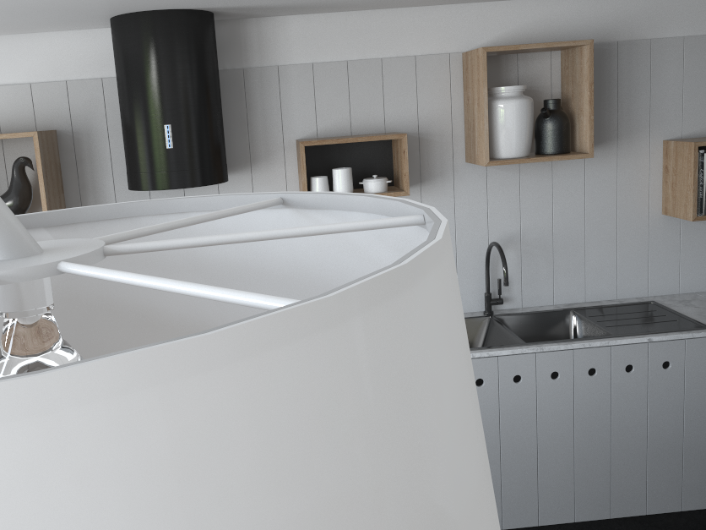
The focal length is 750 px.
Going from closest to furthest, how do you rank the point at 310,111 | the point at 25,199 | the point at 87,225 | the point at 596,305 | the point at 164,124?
1. the point at 87,225
2. the point at 164,124
3. the point at 25,199
4. the point at 310,111
5. the point at 596,305

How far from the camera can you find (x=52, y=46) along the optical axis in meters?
3.09

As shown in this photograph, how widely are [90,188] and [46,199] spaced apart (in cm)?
31

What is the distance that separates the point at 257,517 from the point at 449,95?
330cm

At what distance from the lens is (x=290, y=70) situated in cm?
324

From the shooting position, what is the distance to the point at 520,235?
3532 millimetres

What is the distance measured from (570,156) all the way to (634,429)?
1.15m

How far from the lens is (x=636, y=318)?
132 inches

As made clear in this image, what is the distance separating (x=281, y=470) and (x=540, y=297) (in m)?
3.53

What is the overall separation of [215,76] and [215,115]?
0.16 m

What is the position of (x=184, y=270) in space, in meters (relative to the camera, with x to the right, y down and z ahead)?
(-0.12, 0.00, 0.54)

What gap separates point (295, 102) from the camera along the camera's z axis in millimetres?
3270

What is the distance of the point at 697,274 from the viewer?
369 cm

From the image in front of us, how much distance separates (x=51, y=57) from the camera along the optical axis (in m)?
3.10

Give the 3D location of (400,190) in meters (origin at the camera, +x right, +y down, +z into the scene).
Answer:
(0.20, -0.32, 3.20)

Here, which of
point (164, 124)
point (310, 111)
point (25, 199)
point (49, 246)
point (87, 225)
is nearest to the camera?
point (49, 246)

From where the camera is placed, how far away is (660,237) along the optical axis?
11.9ft

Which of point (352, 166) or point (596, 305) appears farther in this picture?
point (596, 305)

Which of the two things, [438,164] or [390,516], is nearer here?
[390,516]

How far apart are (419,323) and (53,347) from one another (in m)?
0.19

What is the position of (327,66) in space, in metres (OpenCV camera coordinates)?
(-0.12, -0.87, 3.26)

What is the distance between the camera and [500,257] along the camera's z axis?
3538 mm

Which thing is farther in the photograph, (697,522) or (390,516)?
(697,522)
